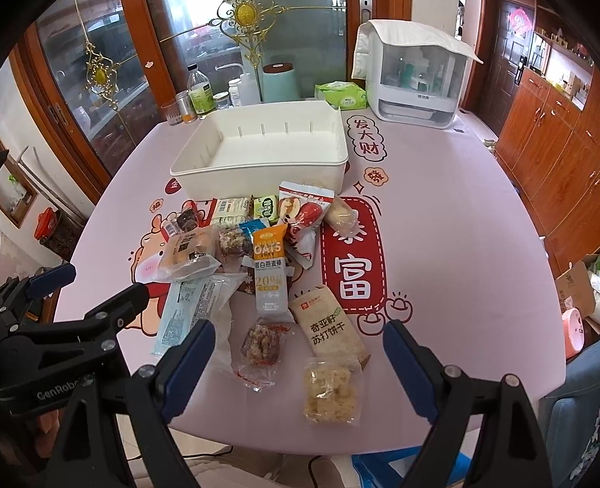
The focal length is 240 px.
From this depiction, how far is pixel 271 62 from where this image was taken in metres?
0.60

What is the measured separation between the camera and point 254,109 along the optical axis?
493 mm

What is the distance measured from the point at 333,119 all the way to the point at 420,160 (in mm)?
223

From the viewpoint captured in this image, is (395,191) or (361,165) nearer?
(395,191)

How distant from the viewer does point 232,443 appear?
21.4 centimetres

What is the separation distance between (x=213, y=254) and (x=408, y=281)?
0.28 metres

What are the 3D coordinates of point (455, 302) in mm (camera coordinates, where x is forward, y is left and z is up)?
(295, -237, -85)

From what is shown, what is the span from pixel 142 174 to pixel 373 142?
617 millimetres

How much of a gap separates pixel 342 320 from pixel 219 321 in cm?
15.9

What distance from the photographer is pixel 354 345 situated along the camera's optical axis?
266mm

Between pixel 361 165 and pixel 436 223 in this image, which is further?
pixel 361 165

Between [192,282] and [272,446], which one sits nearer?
[272,446]

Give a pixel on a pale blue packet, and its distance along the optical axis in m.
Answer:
(190,308), 0.282 m

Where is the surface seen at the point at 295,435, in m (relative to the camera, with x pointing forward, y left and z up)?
(0.221, 0.005, -0.234)

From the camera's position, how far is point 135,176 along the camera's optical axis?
21.14 inches

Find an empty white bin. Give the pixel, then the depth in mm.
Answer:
(259, 176), 374 mm

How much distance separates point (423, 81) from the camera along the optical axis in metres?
0.44

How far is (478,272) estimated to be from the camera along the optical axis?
0.32 meters

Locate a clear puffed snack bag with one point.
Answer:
[331,389]

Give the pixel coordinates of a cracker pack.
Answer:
(329,325)

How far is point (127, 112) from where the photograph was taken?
48.52 inches
